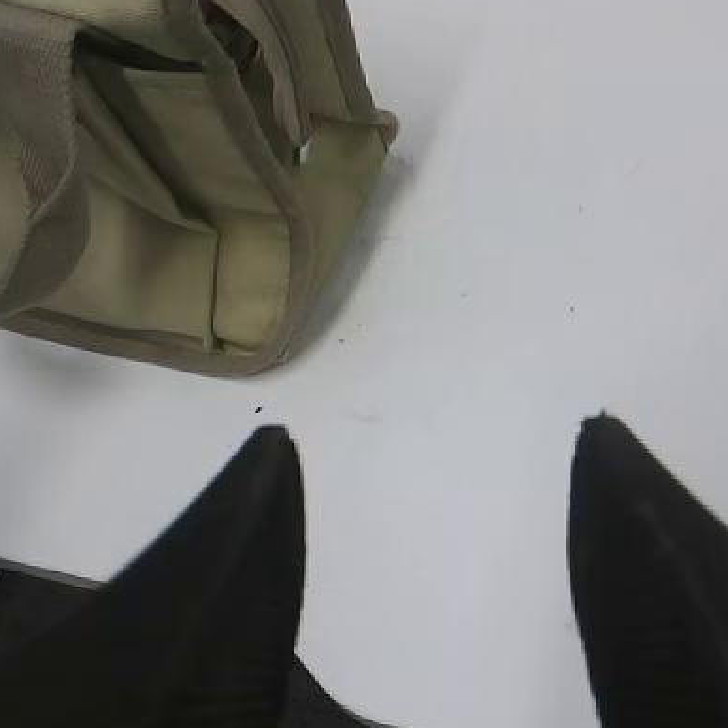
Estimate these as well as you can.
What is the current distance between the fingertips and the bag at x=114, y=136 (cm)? About 23.2 centimeters
